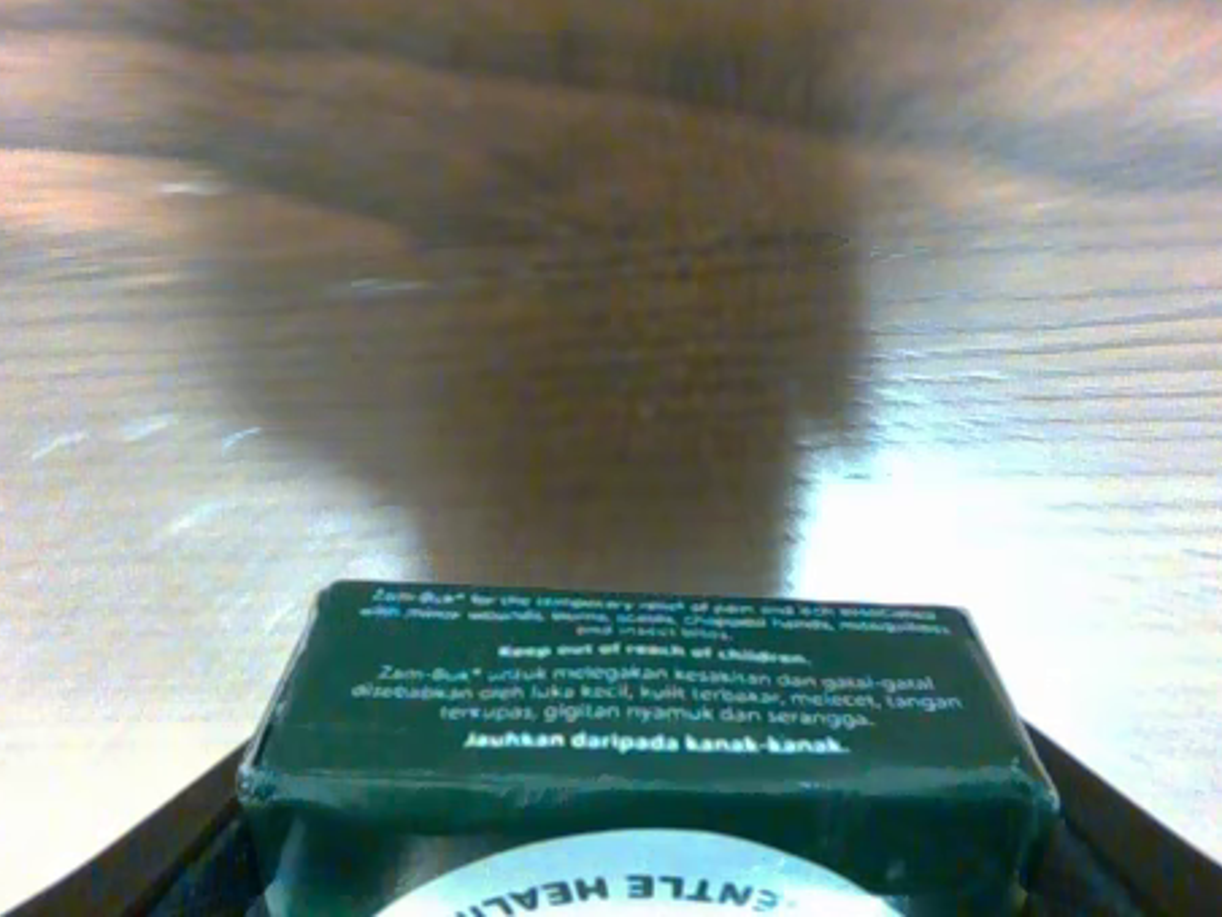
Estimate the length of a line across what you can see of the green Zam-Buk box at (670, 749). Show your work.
Physical size ~ 6.2 cm
Edges: (250, 749), (1031, 749)
Apparent size = 1031 - 250 = 781 px
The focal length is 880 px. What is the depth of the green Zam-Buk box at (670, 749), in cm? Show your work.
Depth = focal length * physical size / apparent size = 880 * 6.2 / 781 = 7.0 cm
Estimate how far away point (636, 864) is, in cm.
6.6
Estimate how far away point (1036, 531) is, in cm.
12.0
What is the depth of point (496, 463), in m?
0.115
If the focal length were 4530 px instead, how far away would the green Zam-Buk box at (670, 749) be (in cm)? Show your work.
Depth = focal length * physical size / apparent size = 4530 * 6.2 / 781 = 36.0 cm
